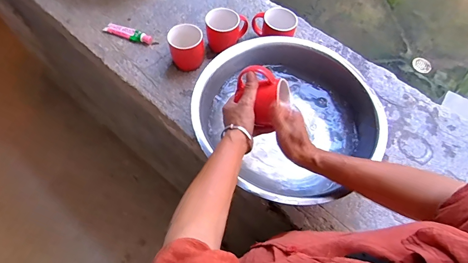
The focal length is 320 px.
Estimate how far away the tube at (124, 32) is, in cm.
80.0
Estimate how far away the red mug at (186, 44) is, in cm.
73.3
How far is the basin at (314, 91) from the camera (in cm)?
62.5
